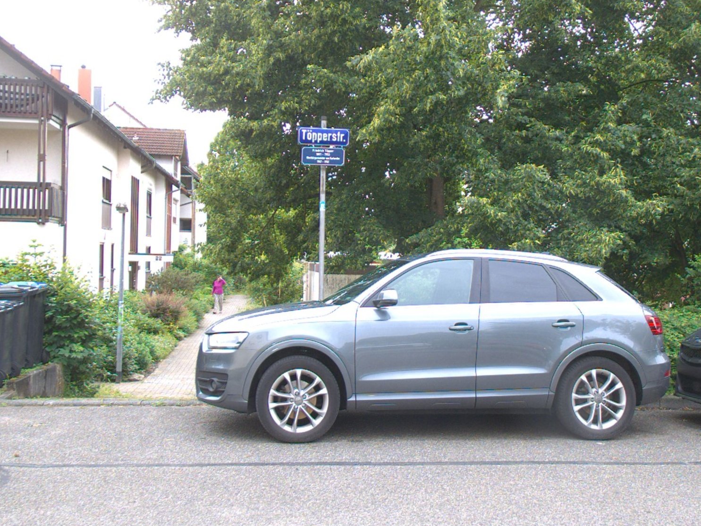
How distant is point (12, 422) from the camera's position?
7189 millimetres

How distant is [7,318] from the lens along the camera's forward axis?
8.92 metres

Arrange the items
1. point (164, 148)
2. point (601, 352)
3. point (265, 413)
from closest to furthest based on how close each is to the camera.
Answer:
1. point (265, 413)
2. point (601, 352)
3. point (164, 148)

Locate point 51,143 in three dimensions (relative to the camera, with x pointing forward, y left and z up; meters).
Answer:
(23.13, 8.99, 3.42)

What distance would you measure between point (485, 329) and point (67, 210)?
1942cm

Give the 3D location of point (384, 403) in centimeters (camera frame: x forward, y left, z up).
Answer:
(632, -29, -111)

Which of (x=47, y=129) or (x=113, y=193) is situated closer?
(x=47, y=129)

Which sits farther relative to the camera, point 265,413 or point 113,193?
point 113,193

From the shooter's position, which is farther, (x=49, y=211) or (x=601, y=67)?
(x=49, y=211)

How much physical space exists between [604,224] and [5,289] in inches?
318

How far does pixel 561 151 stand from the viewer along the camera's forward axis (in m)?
10.9

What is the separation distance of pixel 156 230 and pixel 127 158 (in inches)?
457

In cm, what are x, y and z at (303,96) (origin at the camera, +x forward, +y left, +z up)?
(1046, 65, 219)

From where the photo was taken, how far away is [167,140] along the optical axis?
4654 cm

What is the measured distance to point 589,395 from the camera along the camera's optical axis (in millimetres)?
6471

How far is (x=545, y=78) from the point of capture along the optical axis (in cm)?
1179

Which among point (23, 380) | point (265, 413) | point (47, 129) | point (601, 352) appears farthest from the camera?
point (47, 129)

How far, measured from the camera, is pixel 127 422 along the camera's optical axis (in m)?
7.20

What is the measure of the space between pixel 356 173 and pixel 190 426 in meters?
6.95

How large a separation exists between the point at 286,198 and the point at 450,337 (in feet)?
28.9

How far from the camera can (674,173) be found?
36.4ft

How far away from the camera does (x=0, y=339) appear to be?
8586mm

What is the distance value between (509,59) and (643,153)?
393 centimetres
